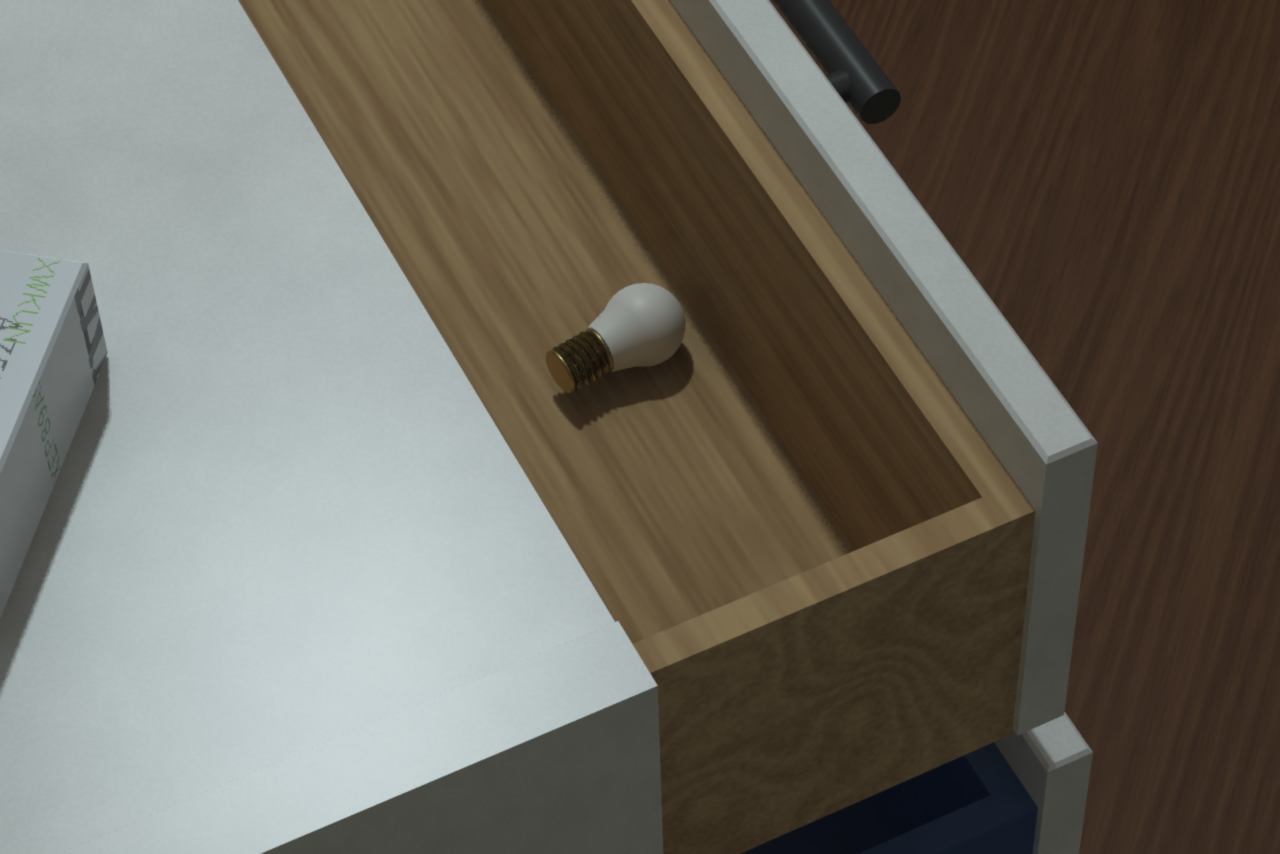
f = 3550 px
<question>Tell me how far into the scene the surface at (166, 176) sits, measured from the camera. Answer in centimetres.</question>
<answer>Relative to the camera, the surface at (166, 176) sits at a depth of 74.3 cm.</answer>
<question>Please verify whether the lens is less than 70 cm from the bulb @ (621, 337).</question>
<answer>No</answer>
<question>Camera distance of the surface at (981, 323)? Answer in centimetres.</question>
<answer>The surface at (981, 323) sits 73.7 cm from the camera.</answer>
